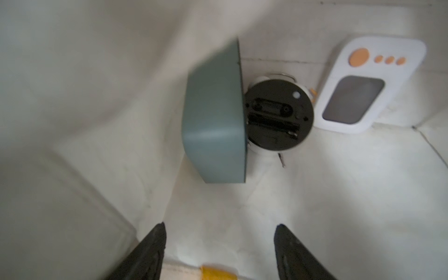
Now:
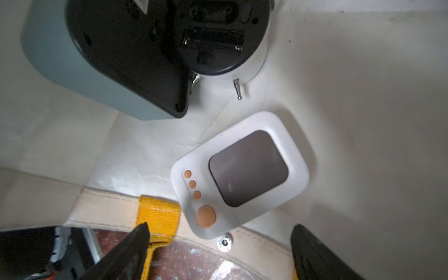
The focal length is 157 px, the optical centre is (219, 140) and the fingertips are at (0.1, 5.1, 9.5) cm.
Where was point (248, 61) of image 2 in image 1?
[300, 144]
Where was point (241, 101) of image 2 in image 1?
[282, 169]
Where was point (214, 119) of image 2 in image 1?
[257, 184]
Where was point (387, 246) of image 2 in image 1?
out of view
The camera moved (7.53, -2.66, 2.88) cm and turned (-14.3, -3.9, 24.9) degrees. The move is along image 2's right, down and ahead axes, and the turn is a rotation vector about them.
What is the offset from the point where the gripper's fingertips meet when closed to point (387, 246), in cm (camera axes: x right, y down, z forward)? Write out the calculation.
Match in image 1: out of view, so can't triangulate
Depth by eye ≈ 12.5 cm
Right of the camera ≈ 13.4 cm
Down from the camera ≈ 7.8 cm
Offset = (right, down, depth) - fingertips = (13.4, 7.8, 12.5) - (0.1, 5.1, 9.5) = (13.3, 2.7, 3.0) cm
Would the fingertips close on that exact spot? no
